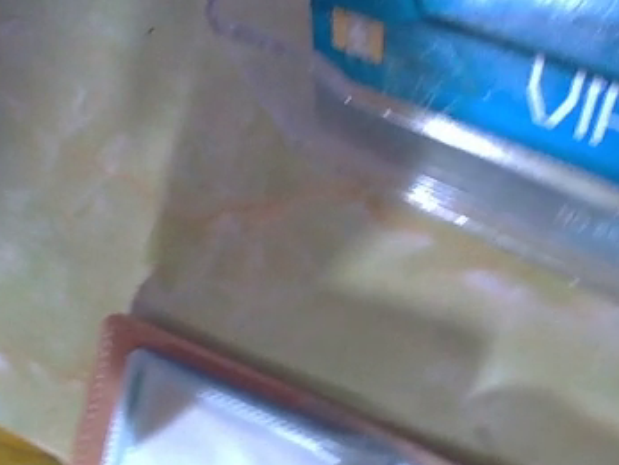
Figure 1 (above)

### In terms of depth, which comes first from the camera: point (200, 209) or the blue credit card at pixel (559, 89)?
The blue credit card at pixel (559, 89)

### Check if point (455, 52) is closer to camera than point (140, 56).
Yep

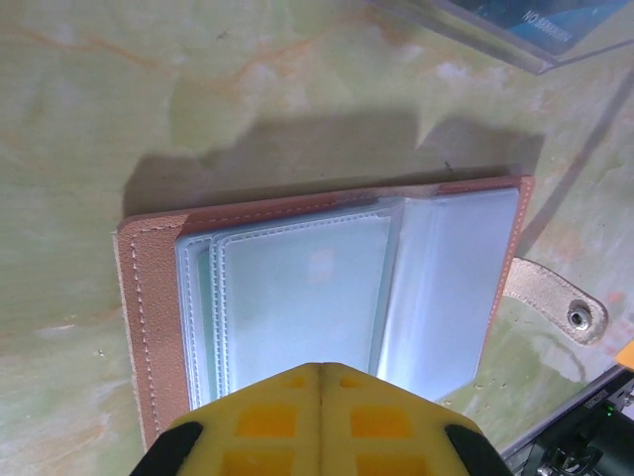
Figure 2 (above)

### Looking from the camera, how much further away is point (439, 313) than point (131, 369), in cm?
4.8 cm

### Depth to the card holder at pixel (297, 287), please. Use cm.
10.8 cm

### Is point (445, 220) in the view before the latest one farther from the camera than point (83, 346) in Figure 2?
Yep

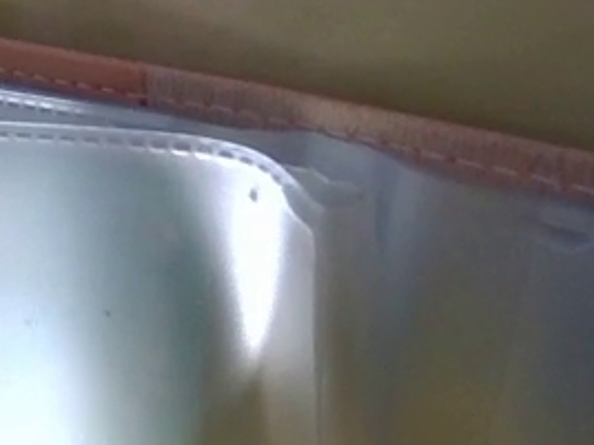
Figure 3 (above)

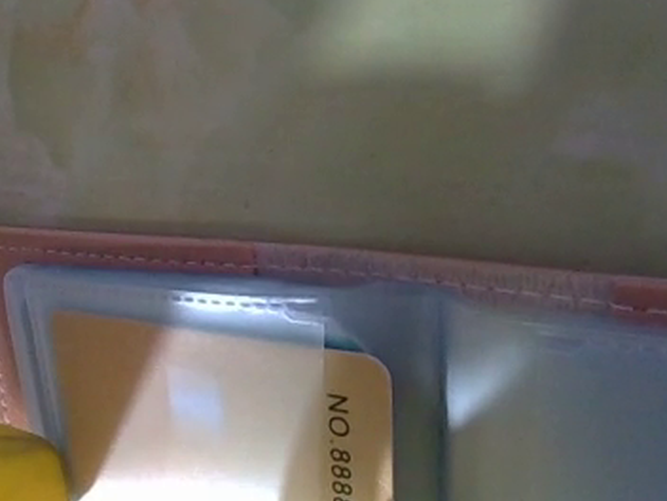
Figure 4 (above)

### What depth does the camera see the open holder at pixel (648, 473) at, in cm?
8.0 cm

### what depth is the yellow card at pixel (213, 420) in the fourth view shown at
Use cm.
10.0 cm

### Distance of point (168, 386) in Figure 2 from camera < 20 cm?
Yep

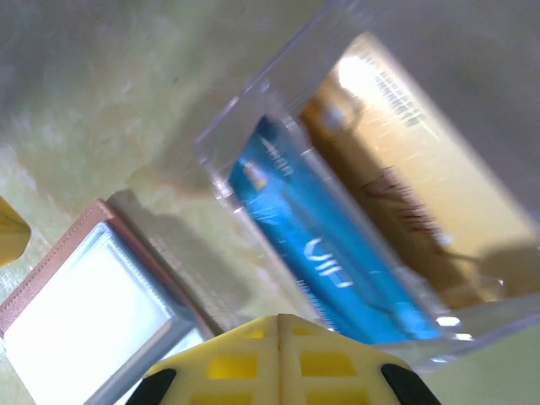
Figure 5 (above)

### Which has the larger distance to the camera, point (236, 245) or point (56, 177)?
Point (56, 177)

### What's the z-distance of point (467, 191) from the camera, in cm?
9.0 cm

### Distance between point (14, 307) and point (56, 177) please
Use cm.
7.8 cm

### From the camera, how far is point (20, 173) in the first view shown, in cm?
20.5 cm

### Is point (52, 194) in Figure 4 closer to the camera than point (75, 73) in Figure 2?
Nope

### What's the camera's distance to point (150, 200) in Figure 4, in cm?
10.4 cm

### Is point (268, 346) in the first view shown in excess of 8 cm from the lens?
Yep

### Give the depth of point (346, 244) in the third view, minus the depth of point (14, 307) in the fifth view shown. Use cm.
-10.6 cm

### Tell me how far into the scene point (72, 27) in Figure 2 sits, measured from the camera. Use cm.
7.1 cm

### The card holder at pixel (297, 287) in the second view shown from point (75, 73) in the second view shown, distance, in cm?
7.0 cm

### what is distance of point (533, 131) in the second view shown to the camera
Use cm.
16.1 cm

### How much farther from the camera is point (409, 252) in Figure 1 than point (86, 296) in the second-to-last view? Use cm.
4.6 cm

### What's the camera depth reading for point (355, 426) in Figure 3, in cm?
8.3 cm

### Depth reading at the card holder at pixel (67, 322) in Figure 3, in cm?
9.5 cm

